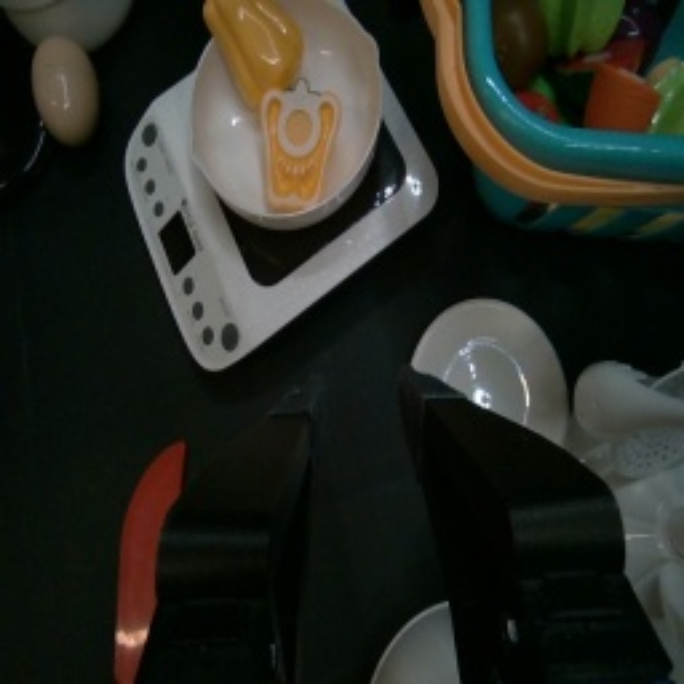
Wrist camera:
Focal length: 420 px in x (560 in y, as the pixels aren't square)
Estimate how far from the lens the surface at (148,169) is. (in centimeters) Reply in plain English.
The camera is separated from the surface at (148,169) by 29.3 cm.
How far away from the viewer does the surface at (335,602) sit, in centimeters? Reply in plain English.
From where the picture was taken, the surface at (335,602) is about 24.5 cm away.
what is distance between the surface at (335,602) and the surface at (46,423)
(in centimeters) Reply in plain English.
As the crow flies, the surface at (335,602) to the surface at (46,423) is 21.7 cm.
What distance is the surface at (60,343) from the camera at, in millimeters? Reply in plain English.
The range from the camera to the surface at (60,343) is 296 mm.
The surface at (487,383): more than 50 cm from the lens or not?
No.
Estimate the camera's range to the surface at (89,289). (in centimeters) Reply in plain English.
Measured from the camera, the surface at (89,289) is 30.1 cm away.
